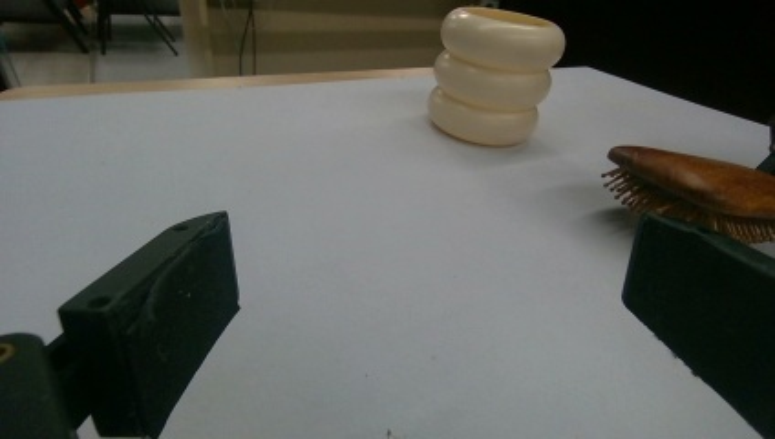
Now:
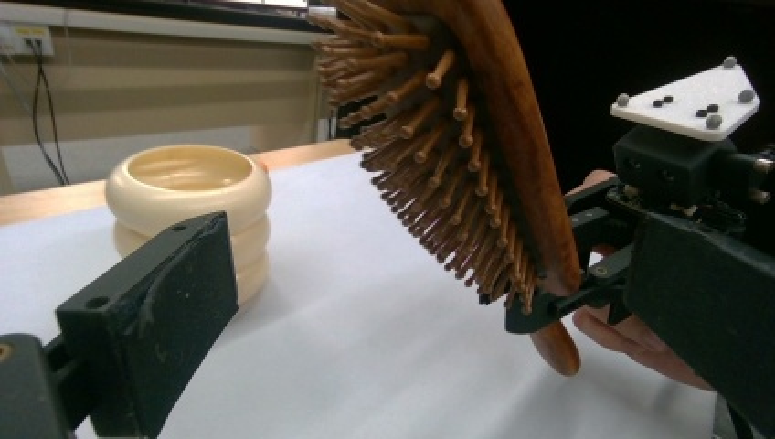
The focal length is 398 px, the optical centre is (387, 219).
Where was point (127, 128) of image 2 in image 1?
[304, 68]
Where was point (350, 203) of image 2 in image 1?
[566, 100]
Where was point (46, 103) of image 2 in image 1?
[251, 42]
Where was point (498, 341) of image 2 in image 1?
hidden
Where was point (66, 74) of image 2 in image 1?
[266, 15]
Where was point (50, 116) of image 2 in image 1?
[252, 54]
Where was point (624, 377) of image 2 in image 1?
out of view
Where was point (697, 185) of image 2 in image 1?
out of view
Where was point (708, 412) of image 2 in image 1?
out of view
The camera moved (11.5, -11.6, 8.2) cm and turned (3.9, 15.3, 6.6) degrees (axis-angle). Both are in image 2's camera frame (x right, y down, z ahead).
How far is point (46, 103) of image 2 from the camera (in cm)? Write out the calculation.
Match in image 1: (251, 42)
Lens distortion: small
Without the rotation = (251, 42) rotated by (-3.9, -15.3, -6.6) degrees = (102, 75)
Disparity in x = 102 - 46 = 56 px
Pixels from centre = 102 - 387 = -285 px
Depth = (focal length * move right - pixels from centre * move ahead) / disparity = (398 * 11.5 - (-285) * 8.2) / 56 = (4577 - (-2337)) / 56 = 6914 / 56 = 123.5 cm
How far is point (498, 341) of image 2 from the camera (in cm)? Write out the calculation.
Match in image 1: hidden, so can't triangulate
Depth ≈ 31.5 cm
